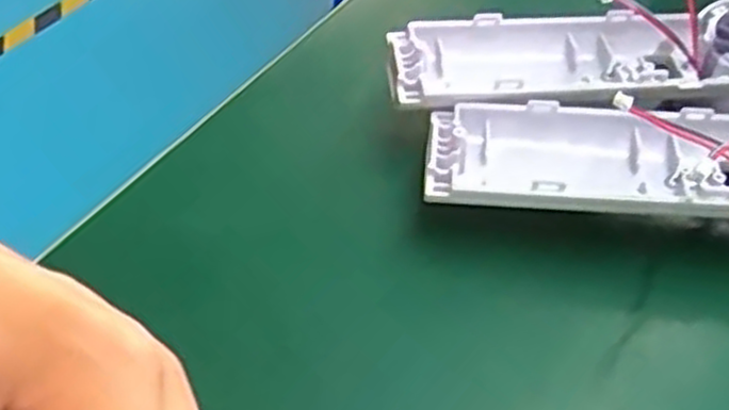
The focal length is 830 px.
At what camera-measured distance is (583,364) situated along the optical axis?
267mm

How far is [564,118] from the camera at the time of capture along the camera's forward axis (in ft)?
0.89

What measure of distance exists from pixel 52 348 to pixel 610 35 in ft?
0.77

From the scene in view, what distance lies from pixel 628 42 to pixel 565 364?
0.395ft

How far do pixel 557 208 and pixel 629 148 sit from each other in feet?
0.12

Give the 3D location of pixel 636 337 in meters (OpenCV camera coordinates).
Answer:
(0.087, 0.042, 0.256)

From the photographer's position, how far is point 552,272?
267 millimetres

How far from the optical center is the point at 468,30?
0.984 feet

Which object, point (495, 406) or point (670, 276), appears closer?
point (670, 276)

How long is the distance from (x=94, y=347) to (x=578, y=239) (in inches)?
6.48

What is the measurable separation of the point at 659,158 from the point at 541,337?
0.07 metres

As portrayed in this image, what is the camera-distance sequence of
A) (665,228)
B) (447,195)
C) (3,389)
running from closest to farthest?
(3,389), (447,195), (665,228)

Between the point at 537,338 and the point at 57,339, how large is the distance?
0.17 metres

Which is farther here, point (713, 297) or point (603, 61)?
point (603, 61)

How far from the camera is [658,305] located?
254 millimetres

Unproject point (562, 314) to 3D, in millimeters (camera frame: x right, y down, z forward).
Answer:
(65, 36, 267)

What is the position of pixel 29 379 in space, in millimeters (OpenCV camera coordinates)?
(-56, 29, 141)

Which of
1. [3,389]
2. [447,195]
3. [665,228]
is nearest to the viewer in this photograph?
[3,389]

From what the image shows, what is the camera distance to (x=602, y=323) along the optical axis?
0.854 feet

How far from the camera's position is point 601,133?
270mm

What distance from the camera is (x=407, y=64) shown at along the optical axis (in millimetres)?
277

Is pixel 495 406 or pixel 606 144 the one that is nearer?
pixel 606 144

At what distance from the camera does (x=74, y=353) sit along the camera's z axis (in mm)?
144
